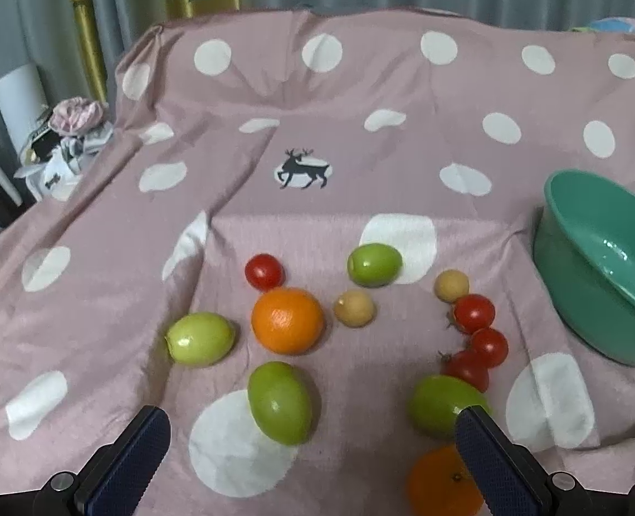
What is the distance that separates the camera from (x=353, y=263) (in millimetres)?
260

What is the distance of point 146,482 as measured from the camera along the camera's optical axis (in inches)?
2.96

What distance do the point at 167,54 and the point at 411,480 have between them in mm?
688

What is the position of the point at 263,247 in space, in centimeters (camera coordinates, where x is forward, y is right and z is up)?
(29.0, -4.5, 0.9)

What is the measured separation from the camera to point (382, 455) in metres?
0.172

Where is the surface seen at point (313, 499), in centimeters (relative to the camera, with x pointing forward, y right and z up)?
(15.4, -0.2, -13.0)

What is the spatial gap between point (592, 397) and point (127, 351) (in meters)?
0.338

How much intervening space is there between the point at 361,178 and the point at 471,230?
151 mm

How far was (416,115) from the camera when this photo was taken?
0.501 m

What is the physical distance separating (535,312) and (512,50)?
547 millimetres

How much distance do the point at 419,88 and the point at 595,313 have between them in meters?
0.463

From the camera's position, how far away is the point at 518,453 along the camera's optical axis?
6.9cm

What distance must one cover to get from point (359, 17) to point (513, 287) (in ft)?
1.700

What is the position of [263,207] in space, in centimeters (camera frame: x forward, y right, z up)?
(33.7, -5.3, 5.1)

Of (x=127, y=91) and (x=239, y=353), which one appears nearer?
(x=239, y=353)

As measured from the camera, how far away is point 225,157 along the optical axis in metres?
0.442

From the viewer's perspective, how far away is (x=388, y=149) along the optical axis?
1.452ft

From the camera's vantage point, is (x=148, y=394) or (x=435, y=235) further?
(x=435, y=235)

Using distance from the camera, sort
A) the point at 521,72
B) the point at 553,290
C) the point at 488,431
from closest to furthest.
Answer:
the point at 488,431 < the point at 553,290 < the point at 521,72

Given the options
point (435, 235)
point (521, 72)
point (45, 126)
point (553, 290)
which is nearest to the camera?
point (553, 290)

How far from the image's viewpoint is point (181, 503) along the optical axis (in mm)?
145

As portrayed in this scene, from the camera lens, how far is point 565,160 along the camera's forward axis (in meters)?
0.445

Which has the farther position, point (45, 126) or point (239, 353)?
point (45, 126)
